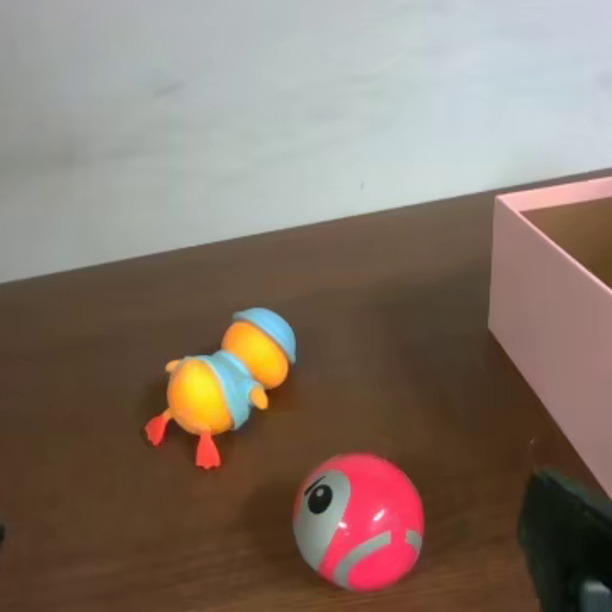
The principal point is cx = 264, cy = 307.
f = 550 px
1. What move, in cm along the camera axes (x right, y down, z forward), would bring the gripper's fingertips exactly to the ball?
(3.9, 5.4, 12.9)
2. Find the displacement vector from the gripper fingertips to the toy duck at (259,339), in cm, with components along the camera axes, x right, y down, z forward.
(-0.3, -1.3, 27.7)
